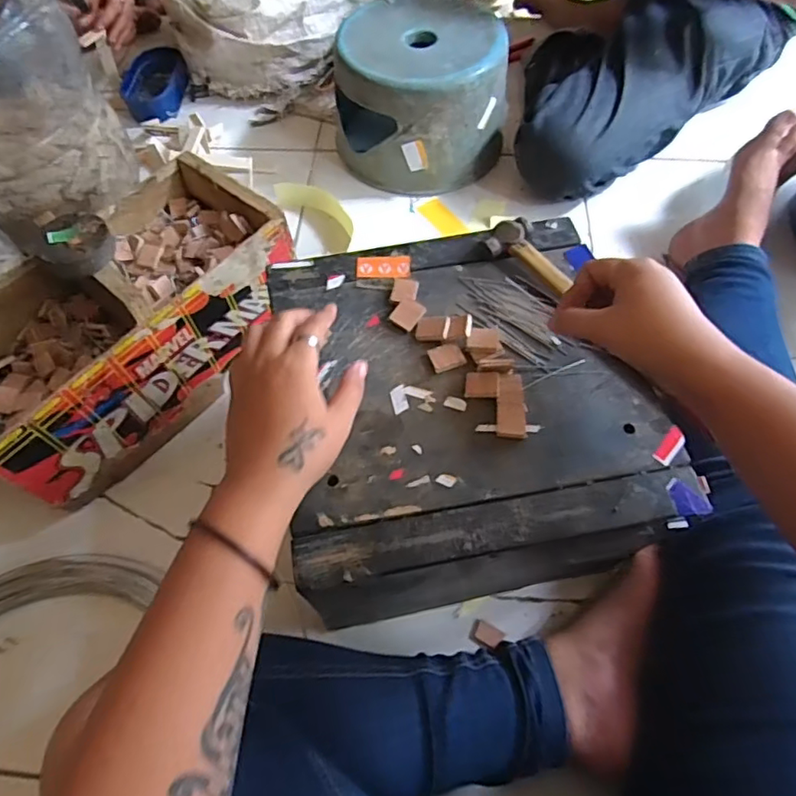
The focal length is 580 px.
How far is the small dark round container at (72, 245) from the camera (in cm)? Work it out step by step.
Endpoints: (41, 245), (114, 245)
Physical size ≈ 6.5 cm
Size in pixels = 114 - 41 = 73 px
Depth = focal length · physical size / size in pixels = 580 · 6.5 / 73 = 51.6 cm
